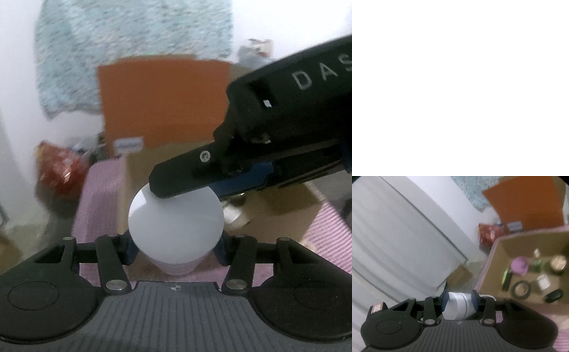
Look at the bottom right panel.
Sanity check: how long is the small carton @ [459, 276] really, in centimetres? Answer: 32 cm
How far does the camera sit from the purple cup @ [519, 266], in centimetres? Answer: 33 cm
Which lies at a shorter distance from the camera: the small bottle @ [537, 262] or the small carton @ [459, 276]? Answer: the small bottle
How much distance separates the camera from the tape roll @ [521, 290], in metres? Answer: 0.28 m
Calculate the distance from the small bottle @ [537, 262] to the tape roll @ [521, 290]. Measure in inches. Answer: 4 in
